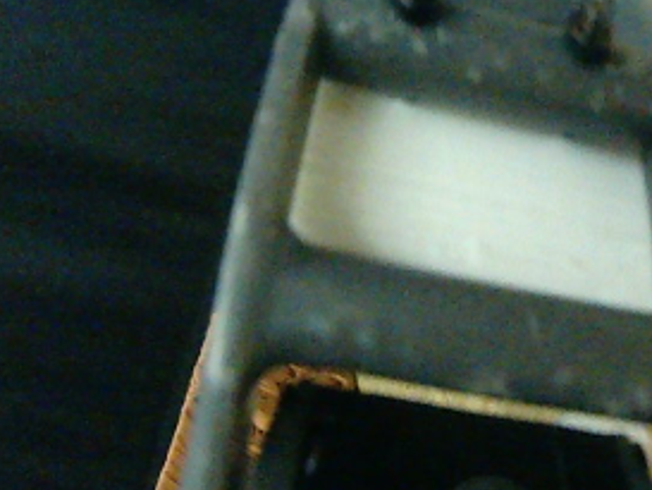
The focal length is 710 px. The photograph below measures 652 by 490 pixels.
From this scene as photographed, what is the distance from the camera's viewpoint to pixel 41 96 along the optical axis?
0.580 metres

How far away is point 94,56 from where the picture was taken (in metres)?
0.576

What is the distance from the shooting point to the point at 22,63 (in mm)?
569

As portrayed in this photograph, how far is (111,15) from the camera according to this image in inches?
22.36

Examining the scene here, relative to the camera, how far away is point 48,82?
577mm

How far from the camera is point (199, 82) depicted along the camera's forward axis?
597 mm

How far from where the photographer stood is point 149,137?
60.4 cm
